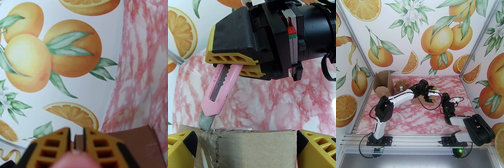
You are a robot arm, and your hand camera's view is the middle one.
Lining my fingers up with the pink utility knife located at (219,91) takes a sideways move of 2 cm left.
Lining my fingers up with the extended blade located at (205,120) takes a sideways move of 3 cm left.
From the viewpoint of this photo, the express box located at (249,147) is 7 cm away.
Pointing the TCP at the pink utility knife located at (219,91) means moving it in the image up.
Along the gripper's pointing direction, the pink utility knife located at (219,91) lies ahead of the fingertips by 3 cm.
